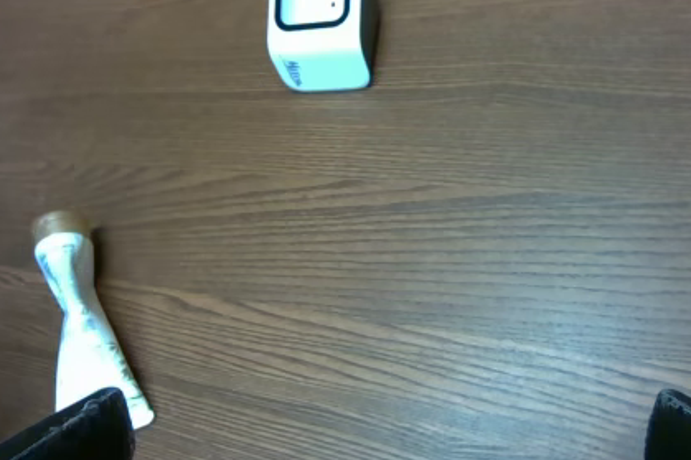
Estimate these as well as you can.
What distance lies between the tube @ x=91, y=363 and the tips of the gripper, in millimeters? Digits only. 429
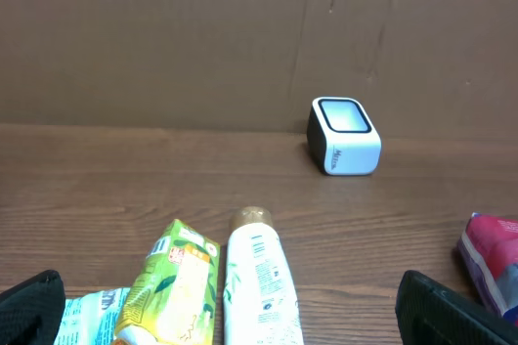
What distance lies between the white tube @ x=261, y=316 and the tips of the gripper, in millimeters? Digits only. 158
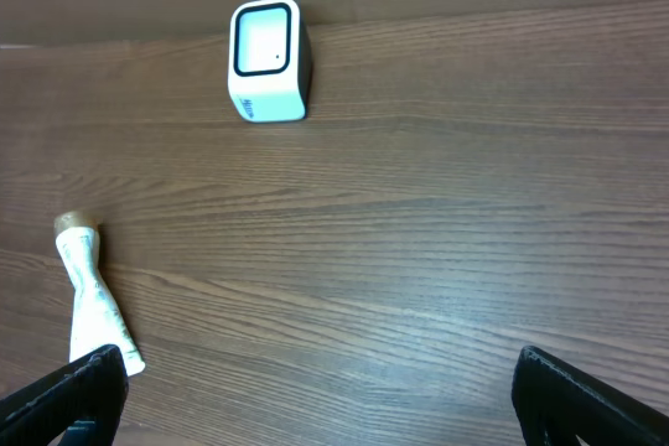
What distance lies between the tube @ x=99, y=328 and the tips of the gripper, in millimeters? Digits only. 425
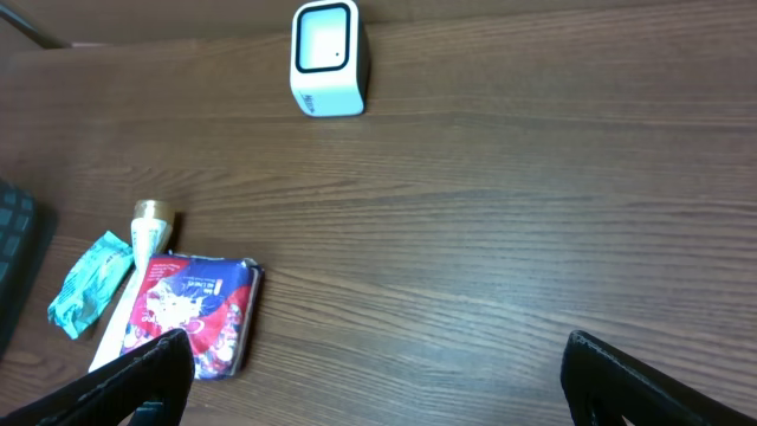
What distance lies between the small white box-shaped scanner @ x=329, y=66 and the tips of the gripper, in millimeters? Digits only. 430
